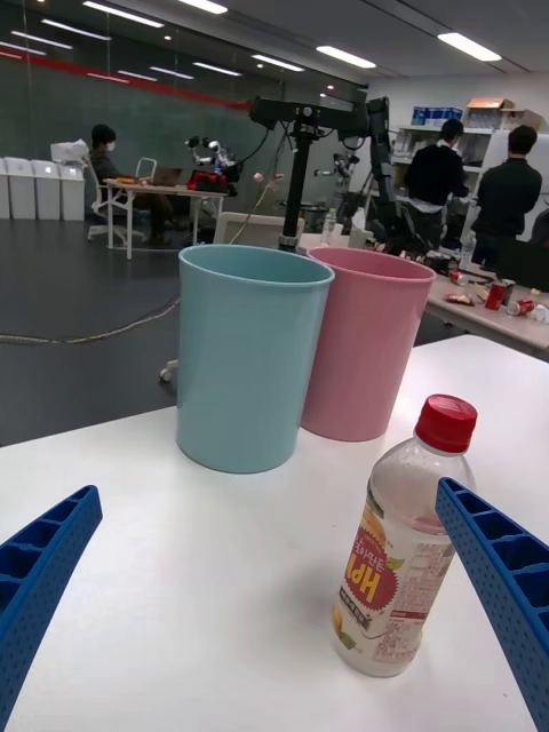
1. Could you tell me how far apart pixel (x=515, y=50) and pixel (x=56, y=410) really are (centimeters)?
Just about 668.5 centimeters.
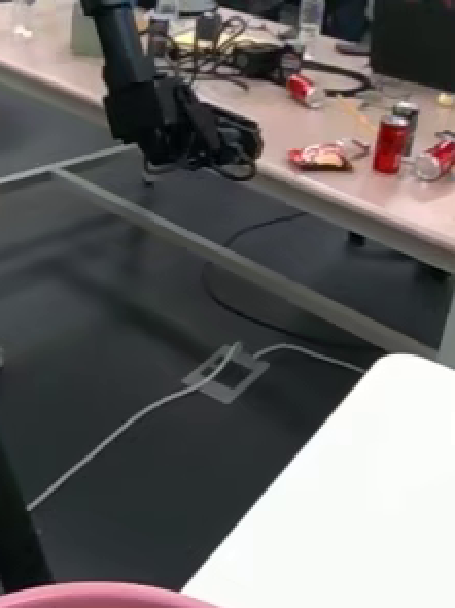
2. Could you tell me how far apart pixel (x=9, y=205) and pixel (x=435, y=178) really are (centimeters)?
Just about 190.5 centimeters.
